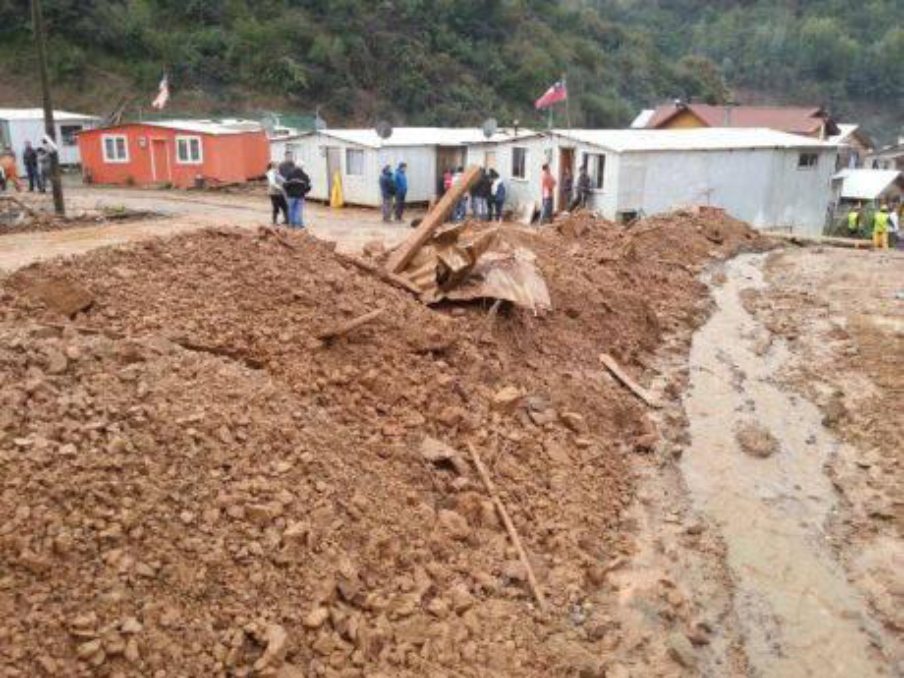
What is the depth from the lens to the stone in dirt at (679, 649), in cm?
602.7
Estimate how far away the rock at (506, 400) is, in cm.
869.9
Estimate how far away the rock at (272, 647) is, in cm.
479.3
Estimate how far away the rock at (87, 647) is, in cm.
434.4
